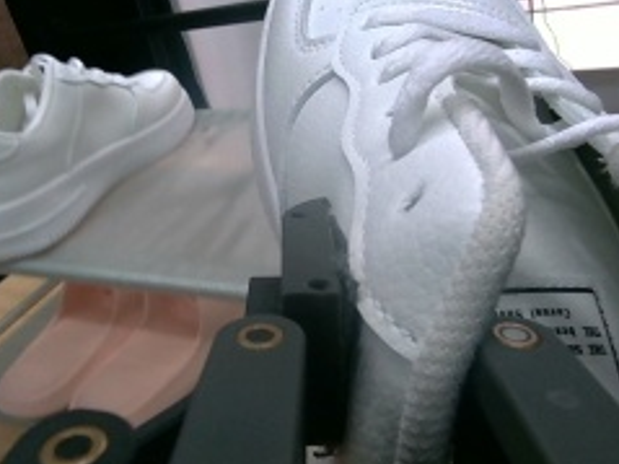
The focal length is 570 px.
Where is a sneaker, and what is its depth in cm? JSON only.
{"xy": [71, 125], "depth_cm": 39.7}
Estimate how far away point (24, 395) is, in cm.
49.3
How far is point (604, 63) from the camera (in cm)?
179.5
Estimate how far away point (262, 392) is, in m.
0.06
